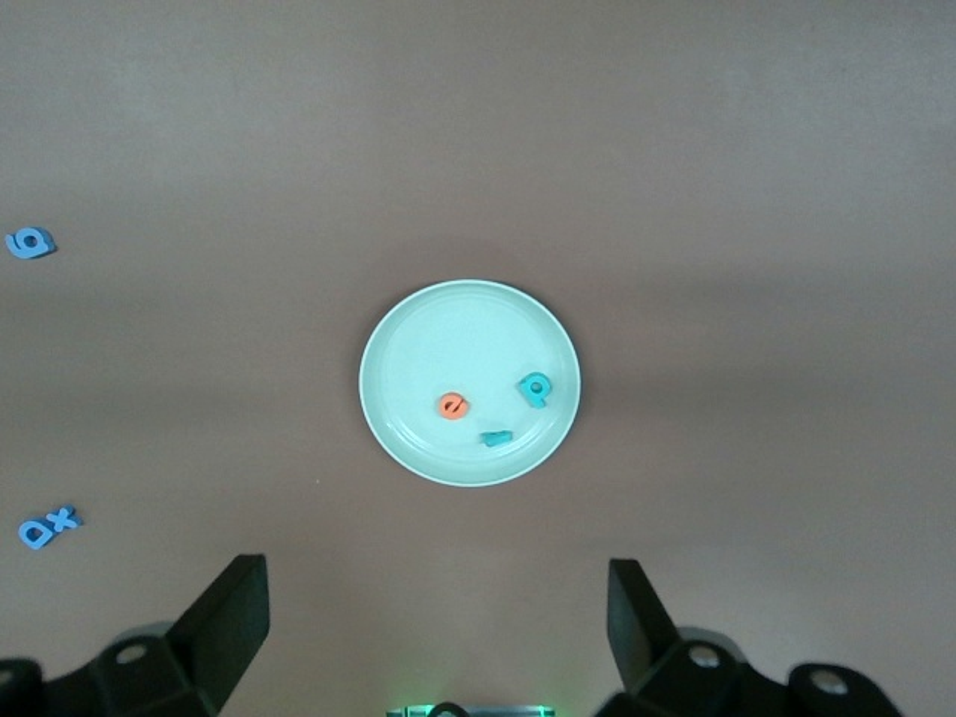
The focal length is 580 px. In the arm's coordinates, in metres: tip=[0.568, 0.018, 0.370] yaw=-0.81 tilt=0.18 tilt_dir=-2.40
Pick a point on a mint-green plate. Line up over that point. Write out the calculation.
Mint-green plate: at (469, 336)
Where the gripper would land: (466, 308)
Gap right in the image ~ 0.002 m
Gap up in the image ~ -0.027 m
Image right, in the arm's axes = (cos(yaw), sin(yaw)) = (cos(-0.81), sin(-0.81)) = (0.689, -0.724)
Image up, in the arm's axes = (-sin(yaw), cos(yaw)) = (0.724, 0.689)
Move = gap right * image right + gap up * image up = 0.002 * (0.689, -0.724) + (-0.027) * (0.724, 0.689) = (-0.018, -0.020) m
Target = tip + move = (0.568, 0.018) + (-0.018, -0.020) = (0.550, -0.002) m
Length of the move = sqrt((-0.018)**2 + (-0.020)**2) = 0.027 m
Lined up to begin with (within 0.02 m)? 0.027 >= 0.02, so no
